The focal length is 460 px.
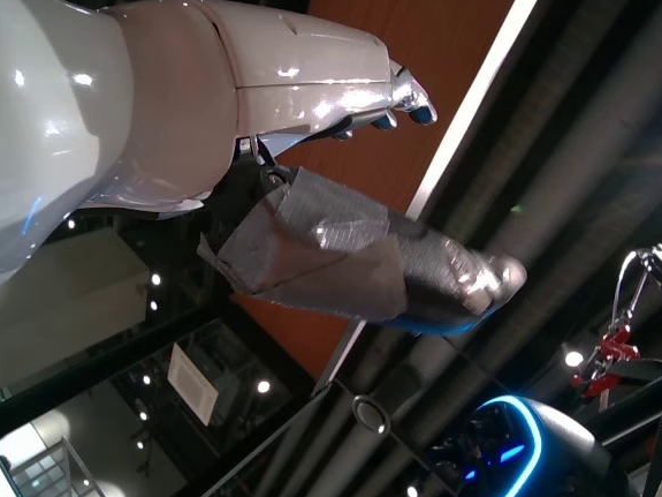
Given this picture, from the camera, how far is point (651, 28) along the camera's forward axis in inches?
79.42

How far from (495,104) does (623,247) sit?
1.036 m

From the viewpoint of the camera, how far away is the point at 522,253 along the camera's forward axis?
8.793 feet

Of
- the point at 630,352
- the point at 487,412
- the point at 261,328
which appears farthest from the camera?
the point at 261,328

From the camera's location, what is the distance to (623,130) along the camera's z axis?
2.188 meters

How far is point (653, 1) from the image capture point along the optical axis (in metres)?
1.993

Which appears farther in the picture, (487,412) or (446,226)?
(446,226)

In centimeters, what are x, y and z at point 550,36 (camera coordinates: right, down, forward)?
(113.2, -109.1, 231.2)

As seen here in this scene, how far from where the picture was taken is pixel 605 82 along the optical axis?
219.4cm

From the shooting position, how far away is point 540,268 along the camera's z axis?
2.647 metres

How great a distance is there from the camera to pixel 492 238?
2.792 m

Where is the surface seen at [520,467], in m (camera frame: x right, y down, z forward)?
(0.132, 0.153, 0.313)

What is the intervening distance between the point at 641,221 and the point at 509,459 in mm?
2403

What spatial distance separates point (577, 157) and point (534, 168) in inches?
9.16

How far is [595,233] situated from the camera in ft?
7.862

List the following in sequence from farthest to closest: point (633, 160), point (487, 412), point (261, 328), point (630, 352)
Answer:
1. point (633, 160)
2. point (261, 328)
3. point (630, 352)
4. point (487, 412)

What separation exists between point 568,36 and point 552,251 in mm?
1136

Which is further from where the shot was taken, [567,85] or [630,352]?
[567,85]

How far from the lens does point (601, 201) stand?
7.675ft

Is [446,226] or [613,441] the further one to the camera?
[446,226]

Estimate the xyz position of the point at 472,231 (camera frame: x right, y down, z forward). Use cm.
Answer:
(89.3, -10.9, 286.1)

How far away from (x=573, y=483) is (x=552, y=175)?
96.60 inches

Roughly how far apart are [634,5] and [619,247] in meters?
1.146
